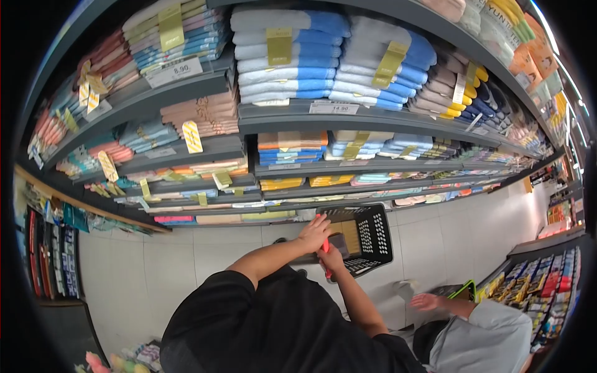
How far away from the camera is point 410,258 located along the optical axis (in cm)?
171.7

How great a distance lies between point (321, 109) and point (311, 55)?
11.1cm

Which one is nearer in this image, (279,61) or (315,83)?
(279,61)

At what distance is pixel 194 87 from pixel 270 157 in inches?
12.41

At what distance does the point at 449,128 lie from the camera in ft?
1.48

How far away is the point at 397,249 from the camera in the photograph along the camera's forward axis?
5.671 feet

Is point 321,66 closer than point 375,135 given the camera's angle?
Yes

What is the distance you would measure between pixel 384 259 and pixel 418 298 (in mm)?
362

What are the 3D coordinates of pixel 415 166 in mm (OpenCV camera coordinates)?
(468, -106, 719)

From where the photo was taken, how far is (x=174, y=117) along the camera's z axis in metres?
0.34

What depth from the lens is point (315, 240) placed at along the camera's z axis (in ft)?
2.00

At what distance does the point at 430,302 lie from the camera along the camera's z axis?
718mm

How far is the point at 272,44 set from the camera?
231 mm

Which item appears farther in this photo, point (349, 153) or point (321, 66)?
point (349, 153)

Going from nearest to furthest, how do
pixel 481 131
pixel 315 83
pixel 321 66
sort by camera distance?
1. pixel 321 66
2. pixel 315 83
3. pixel 481 131

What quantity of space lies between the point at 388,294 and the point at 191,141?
1.95m

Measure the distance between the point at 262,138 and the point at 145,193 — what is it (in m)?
0.56

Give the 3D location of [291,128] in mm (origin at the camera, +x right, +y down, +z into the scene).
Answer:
(-38, -162, 477)

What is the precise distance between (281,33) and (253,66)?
80 millimetres

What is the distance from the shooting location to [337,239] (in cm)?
141.6

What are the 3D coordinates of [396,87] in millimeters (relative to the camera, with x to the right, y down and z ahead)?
(190, -217, 327)

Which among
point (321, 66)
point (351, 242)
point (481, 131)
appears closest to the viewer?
point (321, 66)

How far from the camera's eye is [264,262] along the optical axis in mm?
432
